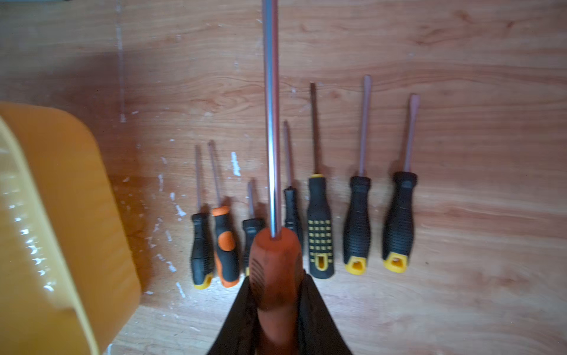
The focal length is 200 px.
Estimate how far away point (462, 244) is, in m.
0.190
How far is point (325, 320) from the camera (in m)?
0.067
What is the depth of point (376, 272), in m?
0.203
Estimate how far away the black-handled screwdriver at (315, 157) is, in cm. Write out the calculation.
Actual size ≈ 18.9 cm
Edges: (312, 82), (322, 278)
Size in pixels = √((322 − 312)² + (278 − 82)²) = 196 px
Distance from the camera = focal length × actual size / size in pixels = 200 × 18.9 / 196 = 19.3 cm
